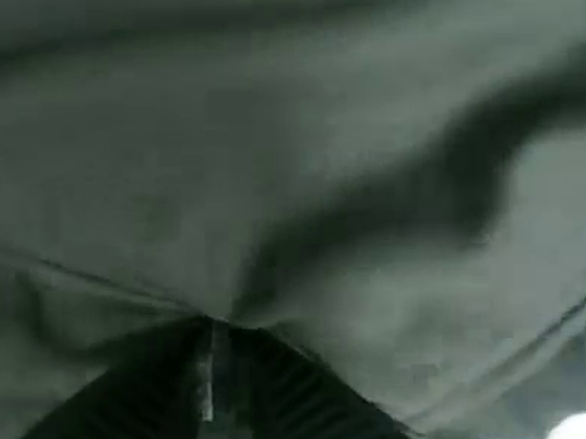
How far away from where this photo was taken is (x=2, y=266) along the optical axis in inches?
4.40

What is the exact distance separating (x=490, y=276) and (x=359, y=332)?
2.4 cm

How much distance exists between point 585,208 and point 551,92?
0.020 meters

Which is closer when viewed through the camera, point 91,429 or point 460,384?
point 91,429

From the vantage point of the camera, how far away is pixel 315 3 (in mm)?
101

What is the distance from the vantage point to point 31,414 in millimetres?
121

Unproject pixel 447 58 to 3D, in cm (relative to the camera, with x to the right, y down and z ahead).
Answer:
(2.4, -2.5, 10.5)

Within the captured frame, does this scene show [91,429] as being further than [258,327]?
No

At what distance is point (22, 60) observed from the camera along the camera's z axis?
102mm

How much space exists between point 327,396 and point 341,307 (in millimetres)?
16

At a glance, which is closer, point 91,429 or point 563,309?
point 91,429

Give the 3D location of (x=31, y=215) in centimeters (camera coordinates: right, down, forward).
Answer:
(-4.3, -0.1, 10.9)

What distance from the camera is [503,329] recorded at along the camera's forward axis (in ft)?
0.382

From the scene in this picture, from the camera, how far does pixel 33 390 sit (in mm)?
120

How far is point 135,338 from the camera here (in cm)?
11.8

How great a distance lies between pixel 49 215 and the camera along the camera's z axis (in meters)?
0.109

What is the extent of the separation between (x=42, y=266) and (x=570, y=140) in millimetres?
88

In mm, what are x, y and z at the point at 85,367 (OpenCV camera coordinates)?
(-37, 27, 119)

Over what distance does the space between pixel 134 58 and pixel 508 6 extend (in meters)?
0.057

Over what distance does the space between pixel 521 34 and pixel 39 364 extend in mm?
98

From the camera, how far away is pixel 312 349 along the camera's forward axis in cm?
11.7
